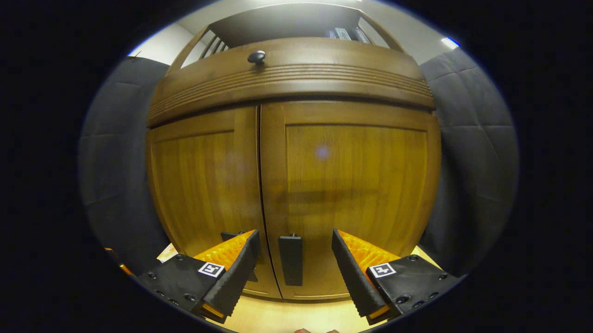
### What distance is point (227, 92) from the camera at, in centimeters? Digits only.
17.4

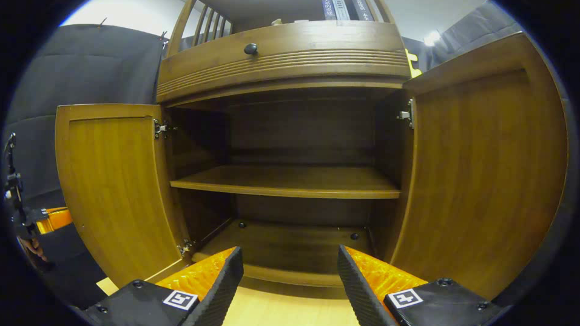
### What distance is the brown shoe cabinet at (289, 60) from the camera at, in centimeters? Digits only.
30.5

